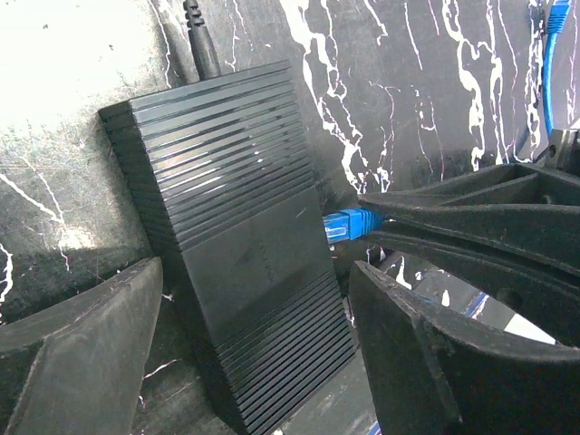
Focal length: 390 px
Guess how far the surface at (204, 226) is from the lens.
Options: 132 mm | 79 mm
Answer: 132 mm
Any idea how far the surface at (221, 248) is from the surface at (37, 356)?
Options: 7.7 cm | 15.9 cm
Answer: 7.7 cm
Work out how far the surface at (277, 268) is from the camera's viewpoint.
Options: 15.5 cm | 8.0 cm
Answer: 15.5 cm
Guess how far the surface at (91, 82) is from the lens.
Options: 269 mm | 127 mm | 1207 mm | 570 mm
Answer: 127 mm
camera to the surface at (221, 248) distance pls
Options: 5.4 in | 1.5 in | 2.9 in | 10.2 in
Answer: 5.4 in
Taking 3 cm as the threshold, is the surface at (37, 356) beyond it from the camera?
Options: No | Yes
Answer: Yes
